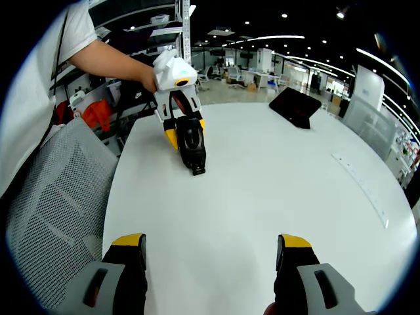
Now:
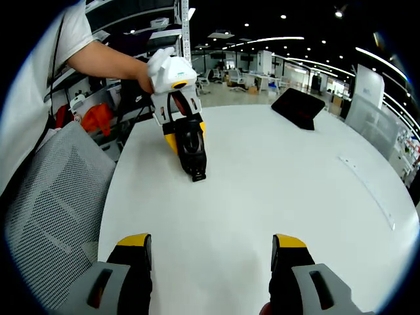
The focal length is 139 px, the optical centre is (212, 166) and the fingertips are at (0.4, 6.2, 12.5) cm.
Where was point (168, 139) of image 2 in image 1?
[169, 134]
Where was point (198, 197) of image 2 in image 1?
[197, 192]
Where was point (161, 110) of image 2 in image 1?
[163, 107]
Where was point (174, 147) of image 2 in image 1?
[174, 142]
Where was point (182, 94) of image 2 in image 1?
[183, 93]
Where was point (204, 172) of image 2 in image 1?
[204, 167]
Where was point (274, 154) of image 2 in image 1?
[271, 151]
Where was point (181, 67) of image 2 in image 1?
[183, 66]
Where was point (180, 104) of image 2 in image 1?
[180, 103]
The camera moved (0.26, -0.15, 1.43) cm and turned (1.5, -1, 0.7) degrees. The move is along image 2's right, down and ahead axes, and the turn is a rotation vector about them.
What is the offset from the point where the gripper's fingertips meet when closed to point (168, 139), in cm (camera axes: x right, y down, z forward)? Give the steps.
Match in image 1: (169, 134)
Lens distortion: small
Corrected for the turn = (169, 134) rotated by (-1.5, 1, -0.7) degrees = (172, 138)
Disparity in x = 172 − 168 = 4 px, too small to triangulate
Depth ≈ 25.9 cm
Right of the camera ≈ -8.6 cm
Down from the camera ≈ -5.2 cm
From the fingertips = (right, down, depth) − fingertips = (-8.6, -5.2, 25.9) − (0.4, 6.2, 12.5) = (-9.0, -11.4, 13.4) cm
Between the fingers? no
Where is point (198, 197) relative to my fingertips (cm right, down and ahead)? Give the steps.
Match in image 1: (197, 192)
Lens distortion: small
Corrected for the turn = (197, 192) rotated by (-1.5, 1, -0.7) degrees = (200, 196)
Disparity in x = 200 − 198 = 2 px, too small to triangulate
Depth ≈ 20.9 cm
Right of the camera = (x − centre x) × depth ÷ focal length = (198 − 212) × 20.9 ÷ 139 = -2.1 cm
Down from the camera = (y − centre y) × depth ÷ focal length = (197 − 166) × 20.9 ÷ 139 = 4.7 cm
From the fingertips = (right, down, depth) − fingertips = (-2.1, 4.7, 20.9) − (0.4, 6.2, 12.5) = (-2.5, -1.5, 8.4) cm
Between the fingers? no
